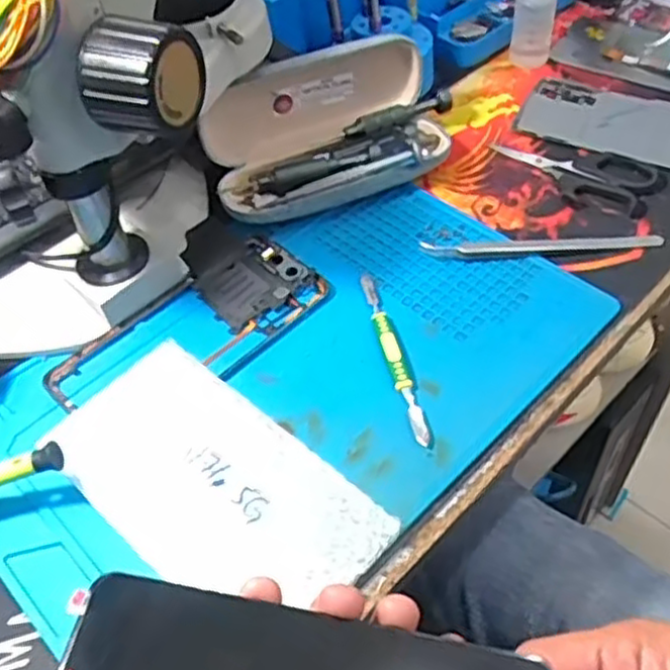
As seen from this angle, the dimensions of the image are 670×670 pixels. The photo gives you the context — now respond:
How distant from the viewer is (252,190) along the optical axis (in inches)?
19.08

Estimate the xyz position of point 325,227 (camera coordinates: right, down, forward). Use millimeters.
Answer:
(-6, -71, 486)

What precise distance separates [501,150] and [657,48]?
176 millimetres

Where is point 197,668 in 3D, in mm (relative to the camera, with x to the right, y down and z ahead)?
(-45, 109, 239)

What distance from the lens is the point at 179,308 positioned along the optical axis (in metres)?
0.445

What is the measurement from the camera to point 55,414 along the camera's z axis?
0.403 m

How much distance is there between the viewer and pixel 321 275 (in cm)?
45.2

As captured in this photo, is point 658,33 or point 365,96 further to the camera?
point 658,33

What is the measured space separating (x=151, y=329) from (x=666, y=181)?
345 mm

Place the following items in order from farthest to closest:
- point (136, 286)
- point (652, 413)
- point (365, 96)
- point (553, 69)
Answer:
1. point (652, 413)
2. point (553, 69)
3. point (365, 96)
4. point (136, 286)

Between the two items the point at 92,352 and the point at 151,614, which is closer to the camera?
the point at 151,614

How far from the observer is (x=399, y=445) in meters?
0.379

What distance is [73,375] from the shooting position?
42.0 centimetres

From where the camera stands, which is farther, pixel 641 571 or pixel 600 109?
pixel 600 109

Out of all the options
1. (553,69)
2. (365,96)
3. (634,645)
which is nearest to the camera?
(634,645)

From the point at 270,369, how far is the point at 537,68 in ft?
1.123

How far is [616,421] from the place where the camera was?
817 mm

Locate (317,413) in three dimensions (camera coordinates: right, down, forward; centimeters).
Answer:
(-0.9, 4.3, 39.6)

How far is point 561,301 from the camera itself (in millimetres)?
435

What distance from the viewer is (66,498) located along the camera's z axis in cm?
37.1

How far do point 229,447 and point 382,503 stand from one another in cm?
8.2

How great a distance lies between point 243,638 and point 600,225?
1.135ft

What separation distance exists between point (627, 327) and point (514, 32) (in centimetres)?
27.3
